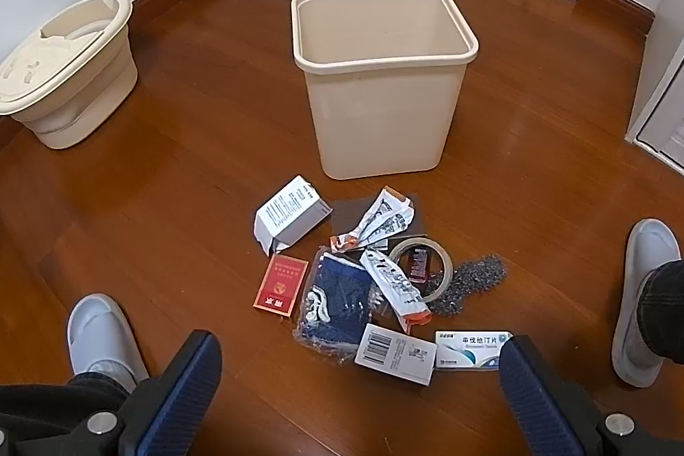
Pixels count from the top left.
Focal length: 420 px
> Can you tell me whether the open beige bin at (x=384, y=78) or the barcode box at (x=395, y=353) is smaller in real life? Return JSON.
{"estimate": "barcode box"}
> The barcode box at (x=395, y=353) remains still. In the picture, must the steel scourer at (x=473, y=284) travel down or up to get to it? Return JSON.
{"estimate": "down"}
> In the photo, does the steel scourer at (x=473, y=284) lie right or left of the red card at (x=280, y=287)? Return JSON.
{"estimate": "right"}
> Moving the beige tub at (x=66, y=78) toward the barcode box at (x=395, y=353): is that a move to the left or to the right in this view? Return JSON.
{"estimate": "right"}
> Would a person carrying the grey slipper at (x=100, y=335) over to the dark blue bag at (x=336, y=311) have to move it toward the right or the left side of the photo? Return JSON.
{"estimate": "right"}
> Estimate the width of the white box at (x=292, y=215): is it below 50 millimetres? Return JSON.
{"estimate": false}
> Toward the tape roll at (x=422, y=263), does the blue-and-white medicine box at (x=472, y=349) need to move up or down in the image? Return JSON.
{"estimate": "up"}
